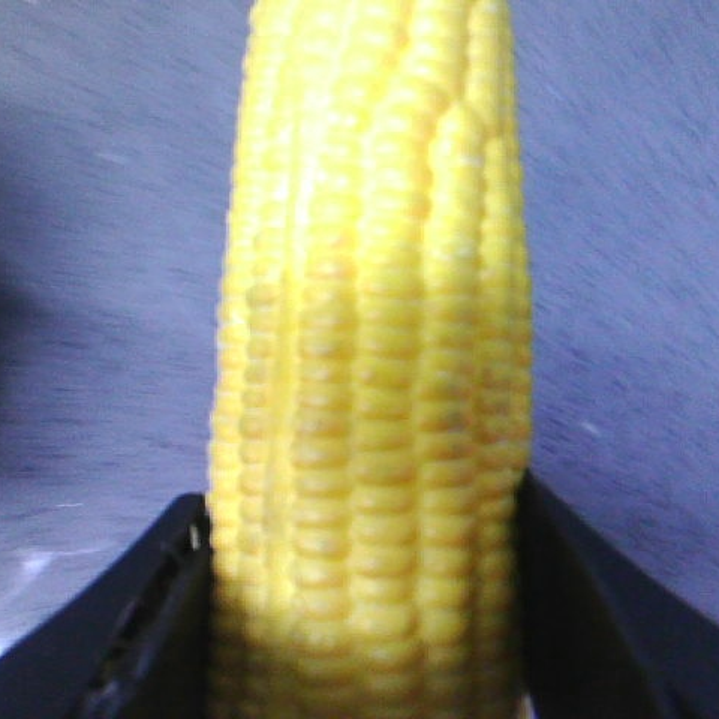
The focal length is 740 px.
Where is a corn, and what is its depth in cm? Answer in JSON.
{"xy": [370, 445], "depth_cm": 8.9}
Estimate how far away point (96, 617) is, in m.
0.077
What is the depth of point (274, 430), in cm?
9.1
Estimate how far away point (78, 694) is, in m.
0.065
